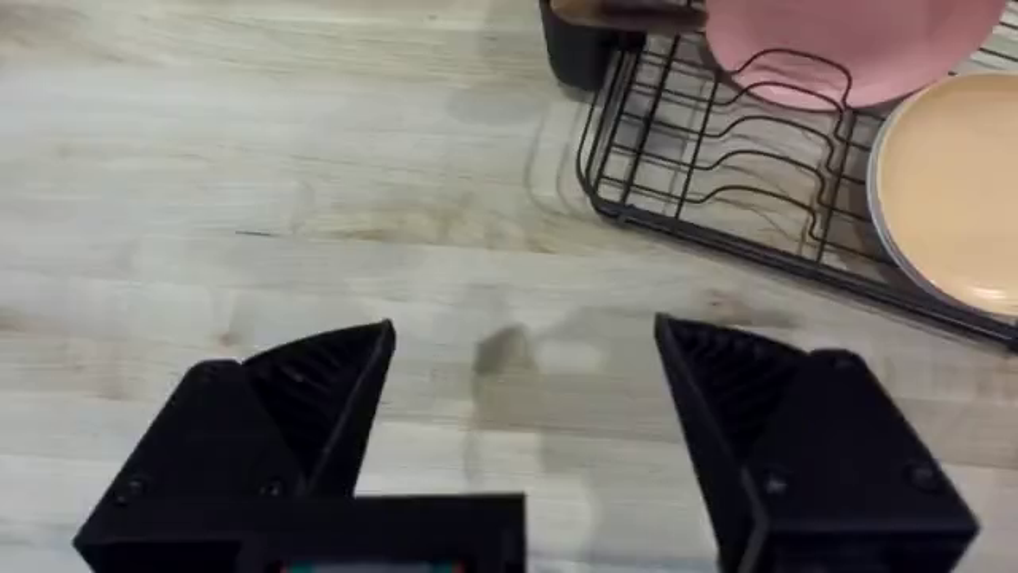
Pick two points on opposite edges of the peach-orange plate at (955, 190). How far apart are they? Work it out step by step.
Actual span ≈ 15.7 cm
Edge pixels: (941, 80), (941, 298)
Span in pixels = 298 − 80 = 218 px
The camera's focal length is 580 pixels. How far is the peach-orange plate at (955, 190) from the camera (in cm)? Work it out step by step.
Distance = focal length × actual span ÷ span in pixels = 580 × 15.7 ÷ 218 = 41.8 cm
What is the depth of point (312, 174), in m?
0.469
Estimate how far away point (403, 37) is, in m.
0.486
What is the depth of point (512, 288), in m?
0.453
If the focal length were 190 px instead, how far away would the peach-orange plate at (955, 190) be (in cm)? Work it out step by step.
Distance = focal length × actual span ÷ span in pixels = 190 × 15.7 ÷ 218 = 13.7 cm
